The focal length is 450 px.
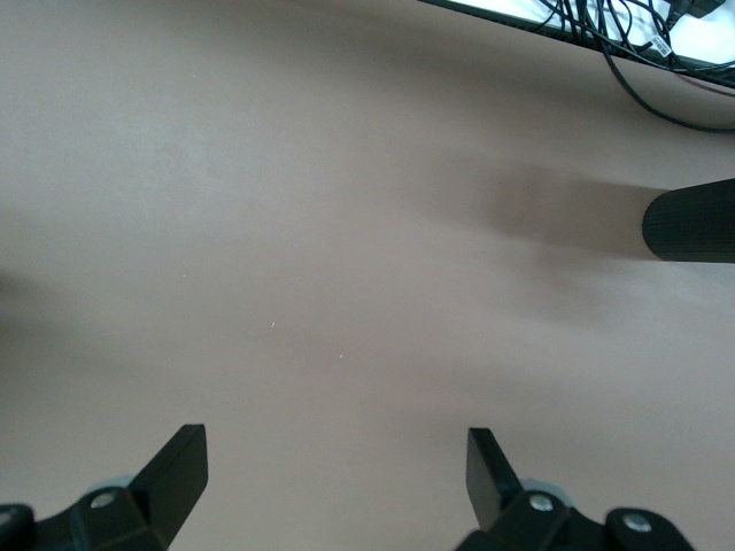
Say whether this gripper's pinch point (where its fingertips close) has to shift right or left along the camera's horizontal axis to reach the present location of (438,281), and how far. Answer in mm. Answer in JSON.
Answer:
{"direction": "right", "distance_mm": 100}

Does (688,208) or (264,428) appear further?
(264,428)

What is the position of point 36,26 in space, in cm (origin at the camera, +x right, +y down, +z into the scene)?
(-42.0, -31.5, 55.5)

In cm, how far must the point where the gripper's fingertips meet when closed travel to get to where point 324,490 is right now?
49.4

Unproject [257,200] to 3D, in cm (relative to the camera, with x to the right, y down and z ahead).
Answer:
(-14.6, -10.0, 57.5)

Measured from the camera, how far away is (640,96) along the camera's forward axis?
1.925 feet

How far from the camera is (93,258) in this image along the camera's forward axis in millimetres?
572

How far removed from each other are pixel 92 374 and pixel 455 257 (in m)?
0.50

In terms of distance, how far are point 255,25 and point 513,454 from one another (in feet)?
2.17

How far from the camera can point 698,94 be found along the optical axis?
589mm

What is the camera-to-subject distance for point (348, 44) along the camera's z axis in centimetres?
56.9

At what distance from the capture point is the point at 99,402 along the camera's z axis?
58.2 cm

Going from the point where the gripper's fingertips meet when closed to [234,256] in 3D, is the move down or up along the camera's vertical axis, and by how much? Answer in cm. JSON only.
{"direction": "up", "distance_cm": 8.7}

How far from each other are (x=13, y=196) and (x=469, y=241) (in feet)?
1.94

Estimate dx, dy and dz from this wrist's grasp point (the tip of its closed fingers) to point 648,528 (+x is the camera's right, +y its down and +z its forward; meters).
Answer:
(0.069, -0.007, -0.071)

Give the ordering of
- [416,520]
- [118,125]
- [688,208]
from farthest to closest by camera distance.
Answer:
1. [416,520]
2. [118,125]
3. [688,208]

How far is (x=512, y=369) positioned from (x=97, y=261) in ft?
1.86

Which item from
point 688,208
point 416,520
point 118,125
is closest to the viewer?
point 688,208

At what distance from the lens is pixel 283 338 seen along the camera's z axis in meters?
0.59

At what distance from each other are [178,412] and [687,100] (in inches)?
31.36

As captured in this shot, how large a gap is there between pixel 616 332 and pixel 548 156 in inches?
10.06

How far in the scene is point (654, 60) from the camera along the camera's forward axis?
58.4 centimetres

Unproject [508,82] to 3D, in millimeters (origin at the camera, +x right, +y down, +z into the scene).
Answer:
(181, -256, 579)

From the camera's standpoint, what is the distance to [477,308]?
0.59 metres

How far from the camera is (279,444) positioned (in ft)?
1.95

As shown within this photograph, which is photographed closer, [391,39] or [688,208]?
[688,208]
